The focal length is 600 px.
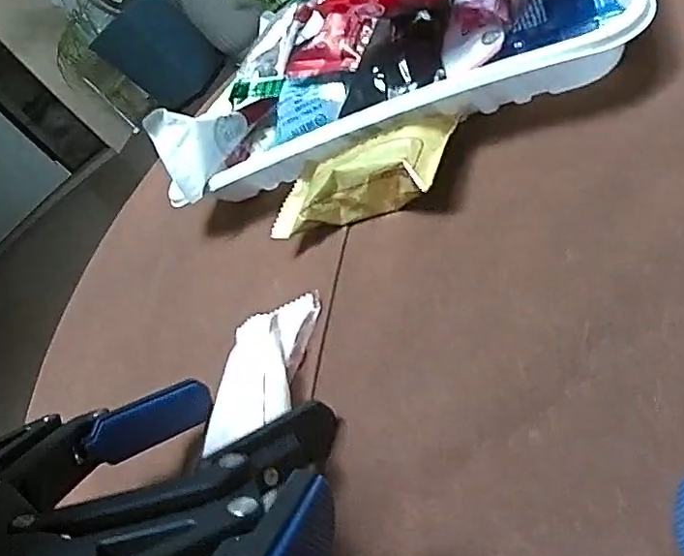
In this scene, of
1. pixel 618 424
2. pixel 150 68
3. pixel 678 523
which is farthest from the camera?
pixel 150 68

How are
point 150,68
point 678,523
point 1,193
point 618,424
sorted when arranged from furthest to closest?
point 1,193 → point 150,68 → point 618,424 → point 678,523

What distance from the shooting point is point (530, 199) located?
177mm

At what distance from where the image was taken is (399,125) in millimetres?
223

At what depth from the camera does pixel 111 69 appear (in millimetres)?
2596

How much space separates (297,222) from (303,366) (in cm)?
6.7

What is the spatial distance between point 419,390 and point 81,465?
11.4cm

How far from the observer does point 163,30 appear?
2134mm

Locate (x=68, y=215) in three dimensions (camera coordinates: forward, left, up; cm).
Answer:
(287.6, 145.5, 33.8)

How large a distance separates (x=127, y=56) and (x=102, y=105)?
60.5cm

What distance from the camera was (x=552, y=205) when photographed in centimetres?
16.9

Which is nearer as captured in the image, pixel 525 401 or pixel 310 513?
pixel 310 513

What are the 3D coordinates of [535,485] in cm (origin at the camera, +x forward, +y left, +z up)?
(12.2, -4.2, -4.7)

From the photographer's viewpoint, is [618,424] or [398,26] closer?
[618,424]

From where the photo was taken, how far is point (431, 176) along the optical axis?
8.04 inches

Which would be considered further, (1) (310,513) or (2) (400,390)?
(2) (400,390)

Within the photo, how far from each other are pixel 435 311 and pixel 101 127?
9.843 ft

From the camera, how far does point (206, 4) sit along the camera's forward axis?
6.511 feet

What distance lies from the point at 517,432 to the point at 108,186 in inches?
107.41

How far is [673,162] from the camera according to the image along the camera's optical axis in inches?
5.85

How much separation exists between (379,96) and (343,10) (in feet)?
0.145

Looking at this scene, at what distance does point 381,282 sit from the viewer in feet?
0.650

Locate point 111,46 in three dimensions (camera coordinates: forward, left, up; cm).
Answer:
(219.9, 99.7, 93.8)
